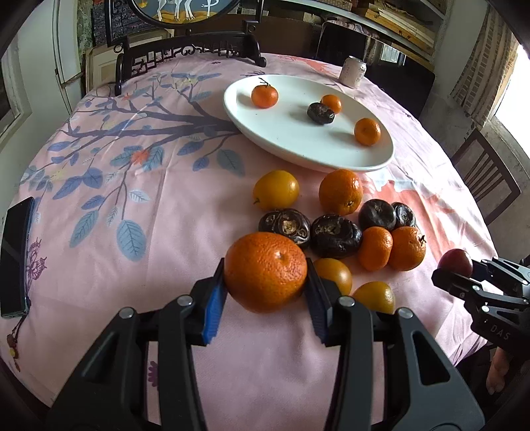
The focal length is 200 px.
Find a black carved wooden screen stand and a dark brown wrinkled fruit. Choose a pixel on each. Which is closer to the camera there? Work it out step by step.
Black carved wooden screen stand: pixel (135, 60), depth ≈ 31.7 cm
Dark brown wrinkled fruit: pixel (288, 222), depth ≈ 16.0 cm
Comparison: 16.0 < 31.7
Closer to the camera: dark brown wrinkled fruit
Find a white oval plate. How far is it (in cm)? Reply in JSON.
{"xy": [282, 129], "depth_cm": 25.5}
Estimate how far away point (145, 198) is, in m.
0.17
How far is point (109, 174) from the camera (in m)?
0.18
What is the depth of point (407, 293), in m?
0.15
